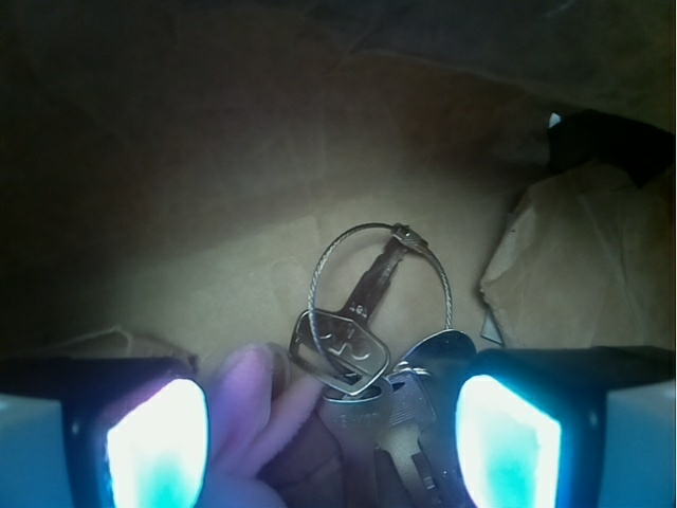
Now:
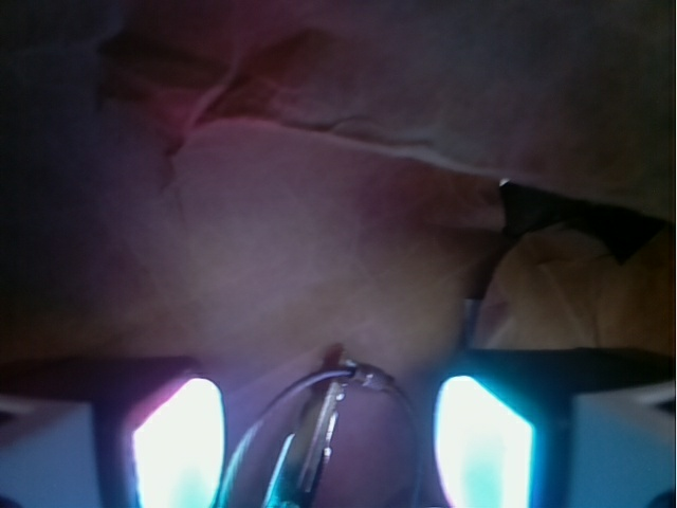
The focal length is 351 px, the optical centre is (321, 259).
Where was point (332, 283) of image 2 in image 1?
[411, 181]
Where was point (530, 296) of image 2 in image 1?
[566, 217]
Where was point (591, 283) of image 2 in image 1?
[618, 209]
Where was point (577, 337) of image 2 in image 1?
[605, 254]
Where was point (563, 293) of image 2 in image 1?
[595, 219]
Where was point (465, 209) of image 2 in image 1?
[517, 145]
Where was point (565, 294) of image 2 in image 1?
[597, 219]
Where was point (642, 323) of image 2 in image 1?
[664, 249]
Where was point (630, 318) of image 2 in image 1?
[653, 243]
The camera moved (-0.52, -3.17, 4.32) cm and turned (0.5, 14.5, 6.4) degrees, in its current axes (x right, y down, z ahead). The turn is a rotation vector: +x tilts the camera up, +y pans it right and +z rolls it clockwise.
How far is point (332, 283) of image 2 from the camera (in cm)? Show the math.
Match in image 1: (411, 181)
Lens distortion: small
With the camera's turn undone = (411, 181) rotated by (-0.5, -14.5, -6.4) degrees = (312, 182)
Disparity in y = 182 - 283 = -101 px
Pixels from centre = 182 - 259 = -77 px
Depth = (focal length · move down - pixels from centre · move ahead) / disparity = (351 · (-3.17) - (-77) · 4.32) / (-101) = (-1112.67 - (-332.64)) / (-101) = -780.03 / (-101) = 7.7 cm
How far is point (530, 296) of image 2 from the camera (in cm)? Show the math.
Match in image 1: (566, 217)
Lens distortion: too large to triangulate
Depth ≈ 9.3 cm
